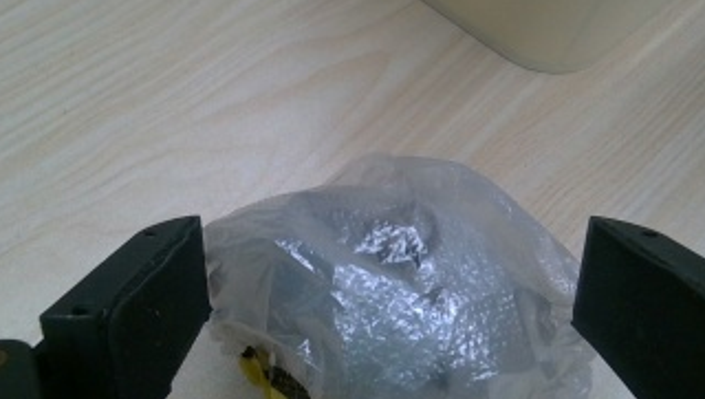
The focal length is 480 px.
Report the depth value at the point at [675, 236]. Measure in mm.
148mm

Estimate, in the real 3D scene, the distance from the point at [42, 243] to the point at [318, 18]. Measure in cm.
12.4cm

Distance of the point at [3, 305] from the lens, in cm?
13.3cm

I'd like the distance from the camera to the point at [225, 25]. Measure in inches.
7.3in

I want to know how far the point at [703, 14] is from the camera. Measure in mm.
194mm

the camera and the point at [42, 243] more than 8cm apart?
yes

